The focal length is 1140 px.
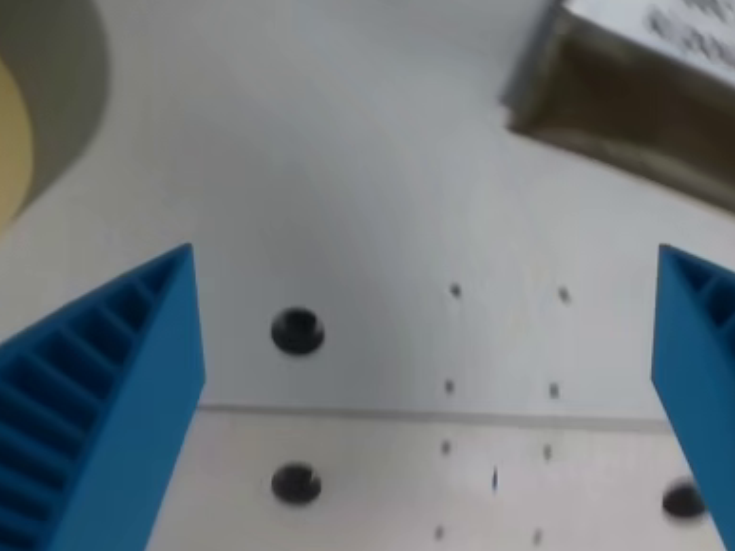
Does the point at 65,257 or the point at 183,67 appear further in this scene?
the point at 65,257

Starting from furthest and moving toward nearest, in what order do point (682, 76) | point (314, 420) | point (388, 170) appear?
1. point (314, 420)
2. point (388, 170)
3. point (682, 76)

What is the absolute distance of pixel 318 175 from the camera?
14.33 inches

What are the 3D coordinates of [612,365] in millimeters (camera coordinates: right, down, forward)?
(84, 31, 388)

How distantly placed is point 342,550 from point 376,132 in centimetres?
16.0

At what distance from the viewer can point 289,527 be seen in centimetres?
42.1

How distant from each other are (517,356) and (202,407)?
0.110 m

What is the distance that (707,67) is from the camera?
1.107ft

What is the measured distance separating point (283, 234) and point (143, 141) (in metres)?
0.052

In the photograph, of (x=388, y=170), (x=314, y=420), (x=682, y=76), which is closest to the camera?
(x=682, y=76)

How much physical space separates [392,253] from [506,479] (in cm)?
9.6

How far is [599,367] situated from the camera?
38.9 cm

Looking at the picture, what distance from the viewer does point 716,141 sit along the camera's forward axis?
1.131ft

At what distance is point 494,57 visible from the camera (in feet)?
1.135

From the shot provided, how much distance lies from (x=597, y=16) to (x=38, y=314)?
0.671 feet

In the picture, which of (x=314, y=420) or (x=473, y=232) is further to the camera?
(x=314, y=420)

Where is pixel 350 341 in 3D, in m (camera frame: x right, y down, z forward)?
(-0.006, 0.022, 0.388)

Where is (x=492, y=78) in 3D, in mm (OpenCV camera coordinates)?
(38, -60, 349)

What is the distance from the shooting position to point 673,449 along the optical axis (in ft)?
1.313

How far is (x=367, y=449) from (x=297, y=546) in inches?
1.93

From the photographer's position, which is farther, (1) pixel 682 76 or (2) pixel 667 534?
(2) pixel 667 534

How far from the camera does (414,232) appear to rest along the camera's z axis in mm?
371

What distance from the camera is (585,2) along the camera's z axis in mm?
332
